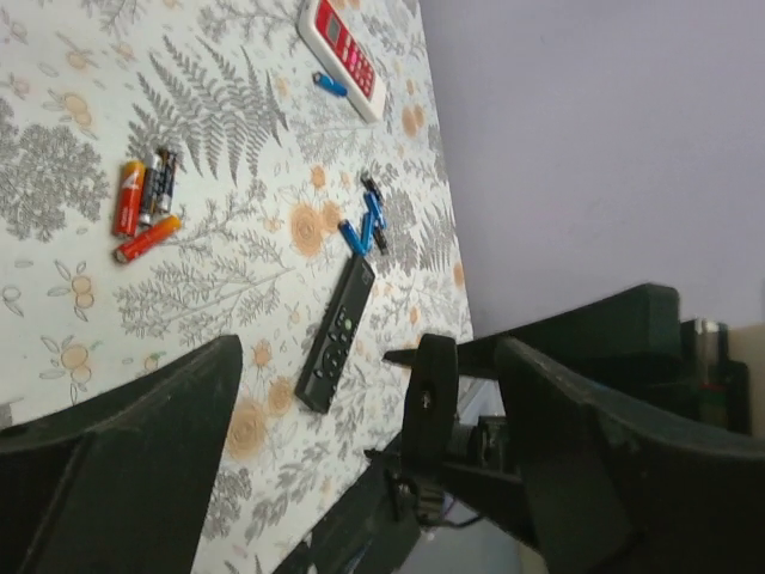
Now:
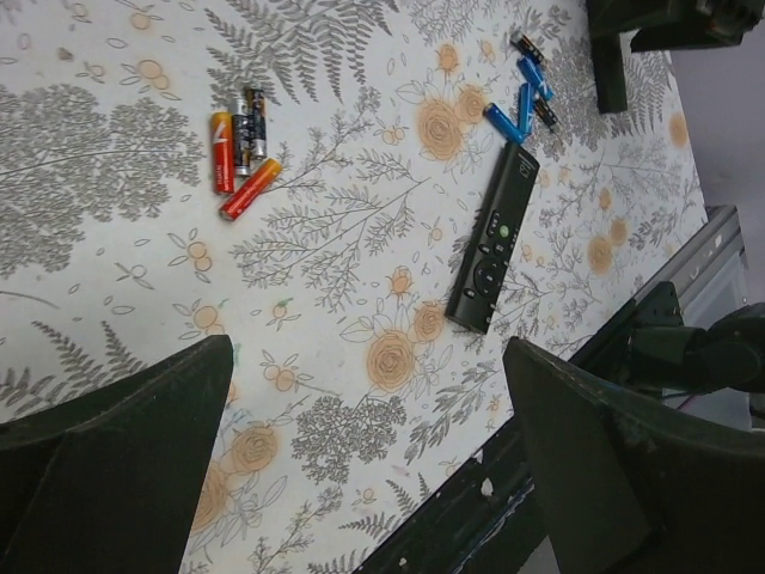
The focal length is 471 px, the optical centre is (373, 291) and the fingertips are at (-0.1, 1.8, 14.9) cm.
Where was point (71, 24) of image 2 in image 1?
[6, 38]
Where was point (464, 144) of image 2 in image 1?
[322, 246]
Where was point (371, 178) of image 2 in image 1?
[250, 256]
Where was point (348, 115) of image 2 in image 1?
[239, 197]
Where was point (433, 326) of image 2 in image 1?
[284, 401]
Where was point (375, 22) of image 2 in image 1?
[271, 132]
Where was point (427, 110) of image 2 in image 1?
[299, 212]
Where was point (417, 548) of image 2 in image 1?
out of view
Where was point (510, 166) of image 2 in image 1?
[355, 273]
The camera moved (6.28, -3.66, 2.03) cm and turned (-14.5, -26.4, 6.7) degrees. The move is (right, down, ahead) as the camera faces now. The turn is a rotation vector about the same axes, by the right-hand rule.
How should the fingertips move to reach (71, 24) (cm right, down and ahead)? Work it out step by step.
Same point in image 1: (6, 38)
Lens distortion: small
With the camera's turn undone = (6, 38) rotated by (14.5, 26.4, -6.7) degrees = (220, -26)
Parallax in x = 220 - 71 = 149 px
Pixels from centre = 220 - 373 = -153 px
Depth = (focal length * move right - pixels from centre * move ahead) / parallax = (471 * 6.28 - (-153) * 2.03) / 149 = (2957.88 - (-310.59)) / 149 = 3268.47 / 149 = 21.9 cm
Right of the camera: about -14.3 cm
Down from the camera: about -12.6 cm
From the fingertips = (right, down, depth) - fingertips = (-14.3, -12.6, 21.9) - (-0.1, 1.8, 14.9) = (-14.2, -14.4, 7.0) cm
Between the fingers? no
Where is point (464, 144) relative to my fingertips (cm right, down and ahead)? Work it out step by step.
Same point in image 1: (322, 246)
Lens distortion: small
With the camera's turn undone = (322, 246) rotated by (14.5, 26.4, -6.7) degrees = (537, 105)
Parallax in x = 537 - 464 = 73 px
Pixels from centre = 537 - 373 = 164 px
Depth = (focal length * move right - pixels from centre * move ahead) / parallax = (471 * 6.28 - 164 * 2.03) / 73 = (2957.88 - 332.92) / 73 = 2624.96 / 73 = 36.0 cm
Right of the camera = (x - centre x) * depth / focal length = (464 - 373) * 36.0 / 471 = 7.0 cm
Down from the camera = (y - centre y) * depth / focal length = (144 - 291) * 36.0 / 471 = -11.2 cm
From the fingertips = (right, down, depth) - fingertips = (7.0, -11.2, 36.0) - (-0.1, 1.8, 14.9) = (7.1, -13.0, 21.1) cm
Between the fingers? no
